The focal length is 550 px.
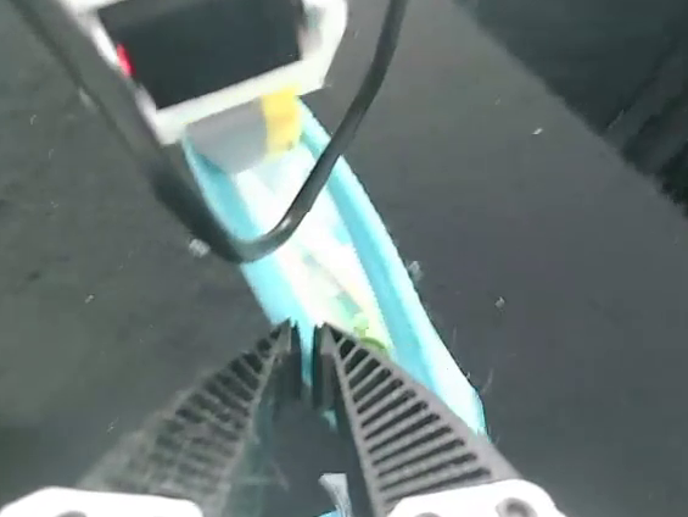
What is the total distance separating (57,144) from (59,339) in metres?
0.129

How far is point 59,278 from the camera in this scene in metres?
0.294

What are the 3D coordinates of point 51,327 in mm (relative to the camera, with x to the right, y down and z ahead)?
(-148, 35, 281)

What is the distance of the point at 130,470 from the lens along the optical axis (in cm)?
8.4

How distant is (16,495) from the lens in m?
0.241

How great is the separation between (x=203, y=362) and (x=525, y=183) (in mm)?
258

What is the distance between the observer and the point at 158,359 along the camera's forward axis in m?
0.284

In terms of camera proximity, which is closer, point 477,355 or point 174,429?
point 174,429

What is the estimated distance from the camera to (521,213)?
384 mm

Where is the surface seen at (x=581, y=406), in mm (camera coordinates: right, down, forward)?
(136, 85, 319)

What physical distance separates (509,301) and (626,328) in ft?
0.256

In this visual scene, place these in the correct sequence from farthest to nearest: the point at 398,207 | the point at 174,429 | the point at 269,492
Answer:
the point at 398,207, the point at 269,492, the point at 174,429

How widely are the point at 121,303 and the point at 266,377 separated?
0.697 ft

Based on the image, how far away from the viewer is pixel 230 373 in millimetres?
108

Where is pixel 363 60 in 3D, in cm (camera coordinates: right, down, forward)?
(1.5, -15.6, 43.4)

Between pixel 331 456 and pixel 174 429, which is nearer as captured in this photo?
pixel 174 429

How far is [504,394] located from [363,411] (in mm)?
233

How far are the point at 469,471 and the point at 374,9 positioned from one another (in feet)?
1.503

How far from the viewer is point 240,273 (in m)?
0.318

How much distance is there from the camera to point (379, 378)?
111 mm

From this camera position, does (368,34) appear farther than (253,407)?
Yes

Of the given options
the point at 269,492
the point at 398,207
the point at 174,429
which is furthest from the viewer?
the point at 398,207

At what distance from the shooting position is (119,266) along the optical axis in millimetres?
305
